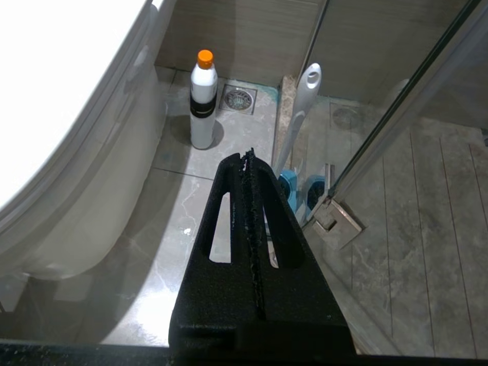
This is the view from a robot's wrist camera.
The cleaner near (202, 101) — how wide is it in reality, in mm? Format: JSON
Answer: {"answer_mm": 58}
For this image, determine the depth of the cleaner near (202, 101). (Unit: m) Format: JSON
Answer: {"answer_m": 0.725}
